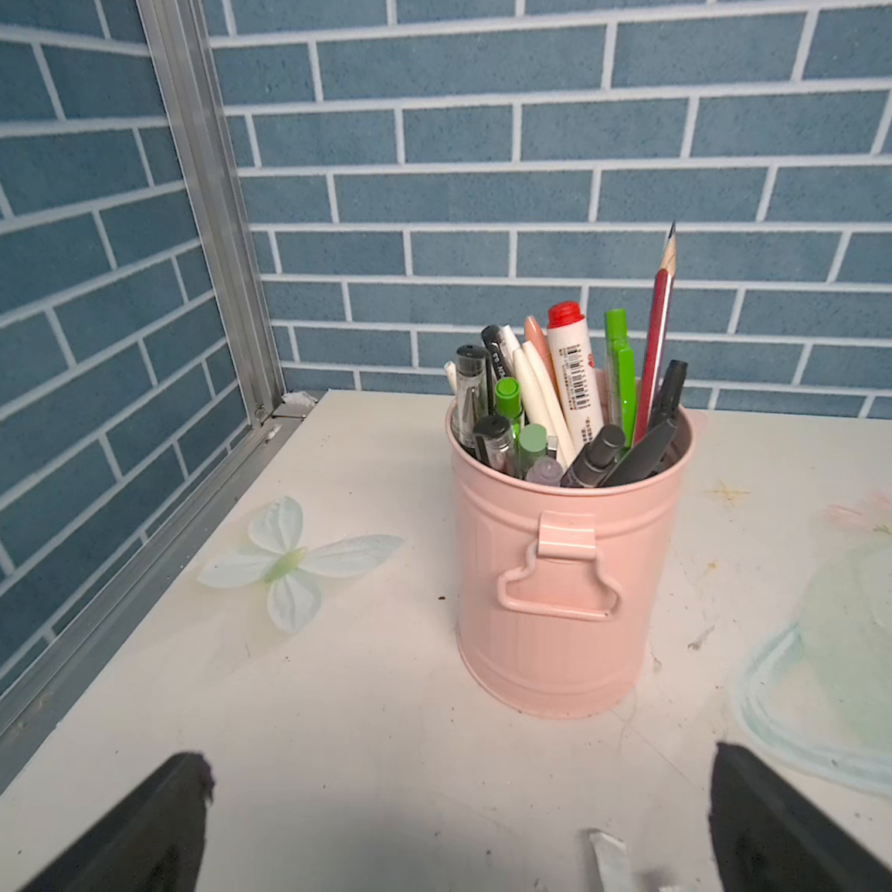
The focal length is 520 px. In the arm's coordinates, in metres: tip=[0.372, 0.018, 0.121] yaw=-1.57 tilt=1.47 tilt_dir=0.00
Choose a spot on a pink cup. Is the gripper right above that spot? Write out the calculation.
Pink cup: at (562, 552)
Spot straight below the gripper: below the image
Gap right in the image ≈ 0.034 m
Gap up in the image ≈ 0.074 m
Image right, in the arm's axes = (cos(yaw), sin(yaw)) = (cos(-1.57), sin(-1.57)) = (0.001, -1.000)
Image up, in the arm's axes = (-sin(yaw), cos(yaw)) = (1.000, 0.001)
Move = gap right · image right + gap up · image up = 0.034 · (0.001, -1.000) + 0.074 · (1.000, 0.001) = (0.074, -0.034) m
Goal = tip + move = (0.372, 0.018) + (0.074, -0.034) = (0.446, -0.016) m
Distance to move = √(0.074² + (-0.034)²) = 0.081 m
Lined up (within 0.02 m)? 0.081 ≥ 0.02, so no
